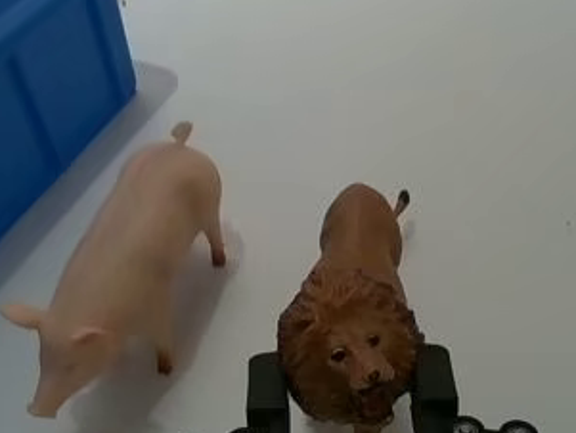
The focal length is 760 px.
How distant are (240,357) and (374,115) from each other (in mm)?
127

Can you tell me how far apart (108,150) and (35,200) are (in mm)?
37

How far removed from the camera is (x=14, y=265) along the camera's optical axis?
10.73 inches

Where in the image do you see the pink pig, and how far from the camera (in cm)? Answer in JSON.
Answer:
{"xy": [131, 261], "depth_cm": 21.1}

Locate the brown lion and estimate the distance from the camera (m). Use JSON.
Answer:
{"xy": [351, 299], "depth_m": 0.168}

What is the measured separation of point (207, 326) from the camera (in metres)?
0.249

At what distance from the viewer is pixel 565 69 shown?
327mm

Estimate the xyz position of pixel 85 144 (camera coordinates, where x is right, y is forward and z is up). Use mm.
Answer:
(-83, 314, 30)

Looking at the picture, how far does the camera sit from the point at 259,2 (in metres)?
0.389

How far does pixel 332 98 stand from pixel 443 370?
185 millimetres

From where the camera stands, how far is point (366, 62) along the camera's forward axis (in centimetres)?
34.4

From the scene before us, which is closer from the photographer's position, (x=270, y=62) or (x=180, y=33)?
(x=270, y=62)

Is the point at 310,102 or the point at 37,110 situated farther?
the point at 310,102

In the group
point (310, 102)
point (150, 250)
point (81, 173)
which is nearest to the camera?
point (150, 250)

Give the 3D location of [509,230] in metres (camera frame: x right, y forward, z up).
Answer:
(0.079, 0.266, -0.005)

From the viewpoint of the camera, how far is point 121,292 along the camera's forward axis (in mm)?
206

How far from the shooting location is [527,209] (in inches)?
10.68

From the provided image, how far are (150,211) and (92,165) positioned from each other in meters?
0.095

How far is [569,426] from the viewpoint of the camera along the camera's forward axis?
213mm

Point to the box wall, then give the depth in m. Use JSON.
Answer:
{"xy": [8, 89], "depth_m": 0.260}
